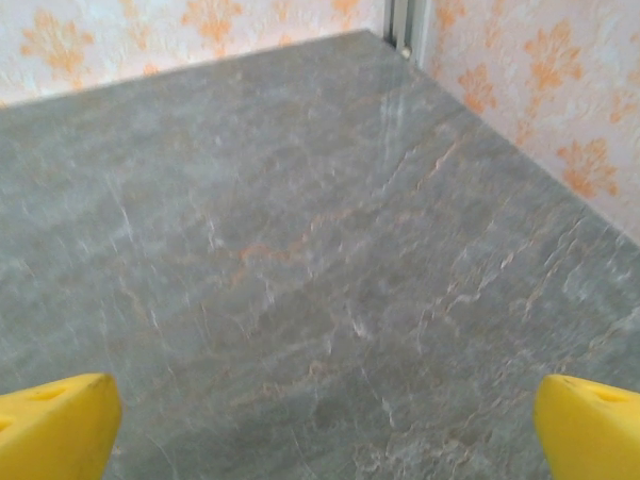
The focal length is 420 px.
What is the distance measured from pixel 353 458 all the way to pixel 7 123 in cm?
38.8

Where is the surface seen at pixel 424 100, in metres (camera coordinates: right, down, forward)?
(0.088, -0.118, 0.349)

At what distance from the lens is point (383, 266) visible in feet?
0.765

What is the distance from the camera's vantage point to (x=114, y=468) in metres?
0.171

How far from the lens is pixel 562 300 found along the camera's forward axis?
0.695 feet

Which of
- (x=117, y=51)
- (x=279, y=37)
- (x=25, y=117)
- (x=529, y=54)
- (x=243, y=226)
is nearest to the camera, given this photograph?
(x=243, y=226)

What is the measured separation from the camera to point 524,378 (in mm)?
186

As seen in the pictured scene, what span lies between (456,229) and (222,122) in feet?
0.677

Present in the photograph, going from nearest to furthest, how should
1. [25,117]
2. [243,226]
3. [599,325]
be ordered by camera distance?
1. [599,325]
2. [243,226]
3. [25,117]

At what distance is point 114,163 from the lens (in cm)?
31.1

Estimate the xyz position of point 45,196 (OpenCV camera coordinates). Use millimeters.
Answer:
(-191, -30, 289)

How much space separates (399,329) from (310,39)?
356 mm

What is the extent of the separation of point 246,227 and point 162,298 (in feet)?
0.213

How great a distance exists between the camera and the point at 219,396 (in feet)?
0.619

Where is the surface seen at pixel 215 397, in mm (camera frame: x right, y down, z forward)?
(-47, 71, 188)

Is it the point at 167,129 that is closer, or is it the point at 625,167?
the point at 625,167

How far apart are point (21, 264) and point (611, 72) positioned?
399mm

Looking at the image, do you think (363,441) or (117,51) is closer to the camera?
(363,441)

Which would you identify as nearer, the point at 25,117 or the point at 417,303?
the point at 417,303

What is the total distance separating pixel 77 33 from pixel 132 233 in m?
0.238

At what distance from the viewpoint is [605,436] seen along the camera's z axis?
0.071 metres

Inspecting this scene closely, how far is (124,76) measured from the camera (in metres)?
0.408

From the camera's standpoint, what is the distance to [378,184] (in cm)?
27.9
